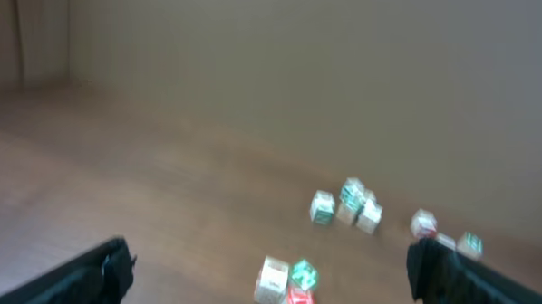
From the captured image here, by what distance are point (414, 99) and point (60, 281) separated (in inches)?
24.37

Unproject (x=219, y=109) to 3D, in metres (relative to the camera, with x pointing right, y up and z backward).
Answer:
(-0.115, 0.097, -0.662)

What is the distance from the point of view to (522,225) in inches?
25.29

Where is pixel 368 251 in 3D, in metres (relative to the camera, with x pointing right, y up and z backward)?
(0.156, -0.159, -0.469)

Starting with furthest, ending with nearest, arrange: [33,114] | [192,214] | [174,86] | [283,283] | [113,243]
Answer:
1. [174,86]
2. [33,114]
3. [192,214]
4. [283,283]
5. [113,243]

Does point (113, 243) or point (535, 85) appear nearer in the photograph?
point (113, 243)

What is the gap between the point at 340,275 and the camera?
0.409 meters

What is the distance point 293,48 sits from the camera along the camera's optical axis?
22.73 inches

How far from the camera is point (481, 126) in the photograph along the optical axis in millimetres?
569

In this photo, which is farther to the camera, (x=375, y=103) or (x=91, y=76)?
(x=91, y=76)

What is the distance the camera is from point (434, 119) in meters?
0.582

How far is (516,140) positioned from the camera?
1.860ft

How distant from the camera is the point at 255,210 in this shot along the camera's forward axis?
47.2 cm

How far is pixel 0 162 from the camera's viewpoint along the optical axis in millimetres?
397

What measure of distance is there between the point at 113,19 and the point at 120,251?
67.8 centimetres

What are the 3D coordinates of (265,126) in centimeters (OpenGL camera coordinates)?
(-1.3, 5.8, -66.0)

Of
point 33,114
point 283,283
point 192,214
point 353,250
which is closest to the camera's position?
point 283,283

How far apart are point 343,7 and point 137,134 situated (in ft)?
1.468

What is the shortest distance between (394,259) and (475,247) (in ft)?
0.590

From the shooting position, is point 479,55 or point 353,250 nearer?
point 353,250

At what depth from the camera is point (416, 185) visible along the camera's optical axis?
651 millimetres

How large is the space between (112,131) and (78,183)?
0.154 m

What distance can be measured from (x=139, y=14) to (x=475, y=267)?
0.700m
